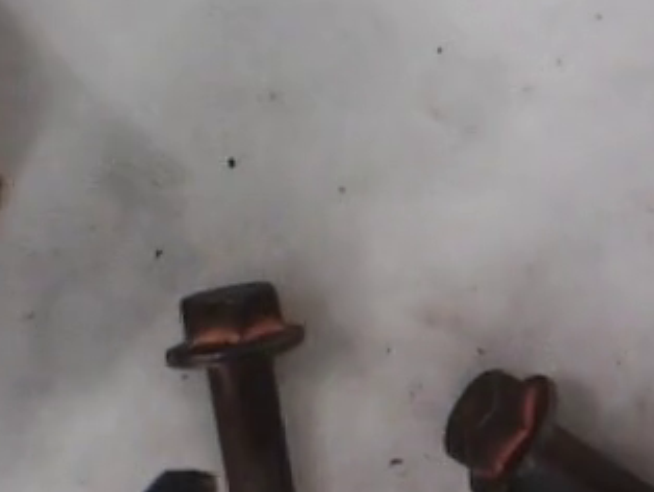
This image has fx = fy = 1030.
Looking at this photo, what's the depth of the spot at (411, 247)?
Around 0.164 m
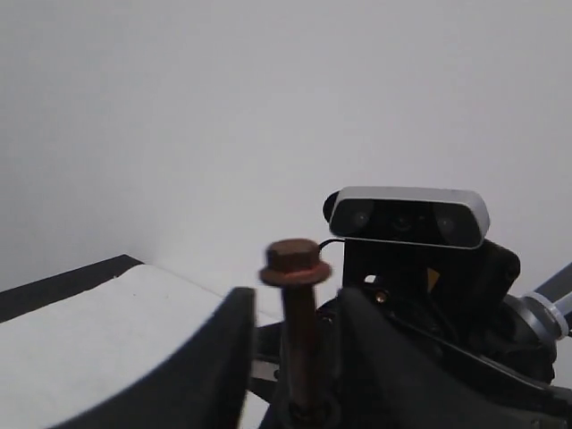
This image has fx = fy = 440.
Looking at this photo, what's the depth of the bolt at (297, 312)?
Around 0.105 m
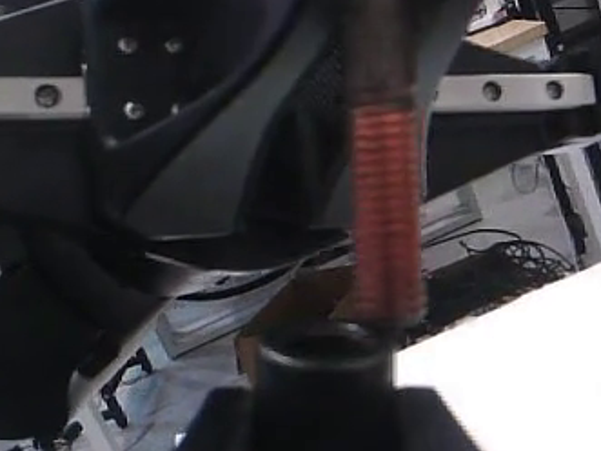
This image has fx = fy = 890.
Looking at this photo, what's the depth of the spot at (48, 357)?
Around 0.269 m
